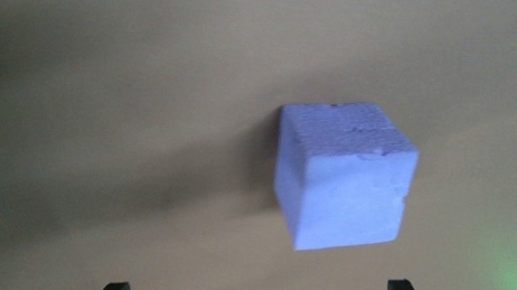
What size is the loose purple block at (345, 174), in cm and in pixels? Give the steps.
True size ≈ 8.0 cm
Opposite edges: (345, 104), (347, 245)
Size in the image = √((347 - 345)² + (245 - 104)²) = 141 px
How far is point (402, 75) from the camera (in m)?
0.259
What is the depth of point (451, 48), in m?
0.257
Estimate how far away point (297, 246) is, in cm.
22.9
